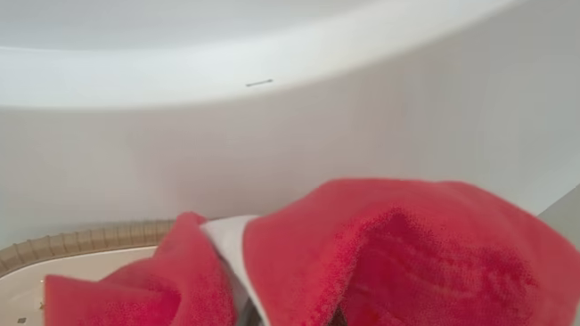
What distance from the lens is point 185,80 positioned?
0.177 metres

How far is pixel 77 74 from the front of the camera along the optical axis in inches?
6.75

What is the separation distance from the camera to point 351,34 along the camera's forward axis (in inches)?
6.77

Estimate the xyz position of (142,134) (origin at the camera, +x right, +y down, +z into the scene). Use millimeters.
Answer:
(-64, -12, 192)

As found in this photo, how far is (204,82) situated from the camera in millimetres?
178

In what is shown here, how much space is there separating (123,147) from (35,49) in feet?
0.171

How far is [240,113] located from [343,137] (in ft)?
0.155

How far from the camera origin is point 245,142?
0.656ft

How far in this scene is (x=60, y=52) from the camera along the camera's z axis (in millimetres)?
167

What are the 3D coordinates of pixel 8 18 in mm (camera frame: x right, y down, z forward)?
(-97, -50, 158)

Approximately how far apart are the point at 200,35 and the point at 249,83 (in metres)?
0.025

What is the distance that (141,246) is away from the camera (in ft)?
0.720

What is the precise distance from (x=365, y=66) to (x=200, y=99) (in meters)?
0.066

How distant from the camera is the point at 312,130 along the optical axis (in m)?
0.197

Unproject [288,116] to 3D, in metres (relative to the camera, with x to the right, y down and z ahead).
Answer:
(-0.001, -0.019, 0.190)

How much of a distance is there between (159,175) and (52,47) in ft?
0.240

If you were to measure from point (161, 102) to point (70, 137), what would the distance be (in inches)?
1.96

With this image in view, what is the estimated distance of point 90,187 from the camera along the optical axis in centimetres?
22.4
